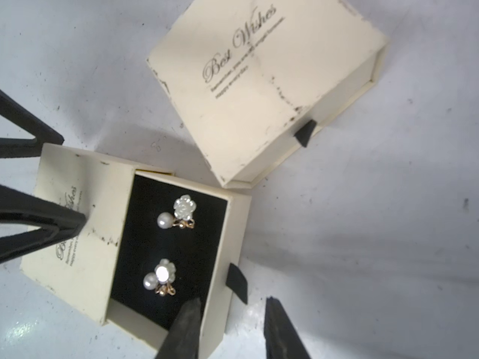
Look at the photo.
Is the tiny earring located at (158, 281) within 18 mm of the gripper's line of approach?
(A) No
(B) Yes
A
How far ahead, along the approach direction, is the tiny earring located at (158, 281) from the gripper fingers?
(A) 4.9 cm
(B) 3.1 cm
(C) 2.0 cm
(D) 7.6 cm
B
